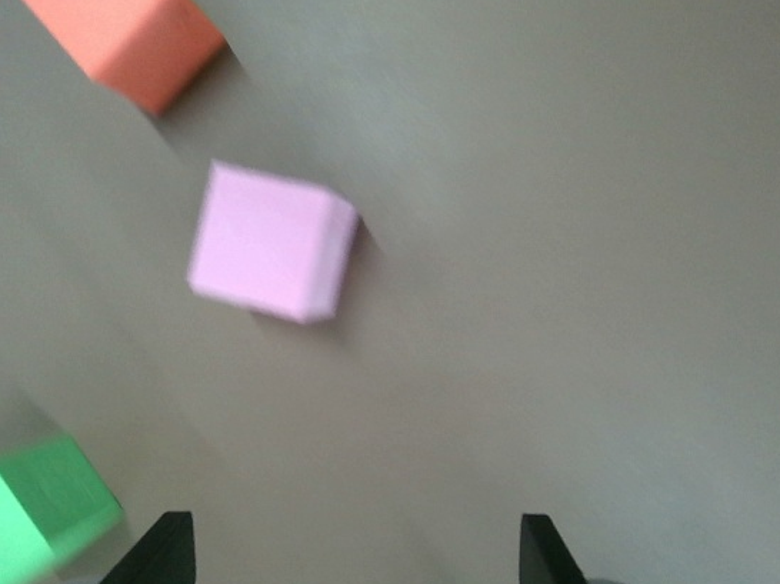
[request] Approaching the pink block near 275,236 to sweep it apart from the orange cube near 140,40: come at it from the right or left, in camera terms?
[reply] Left
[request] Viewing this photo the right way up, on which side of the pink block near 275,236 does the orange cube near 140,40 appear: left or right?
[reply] Left
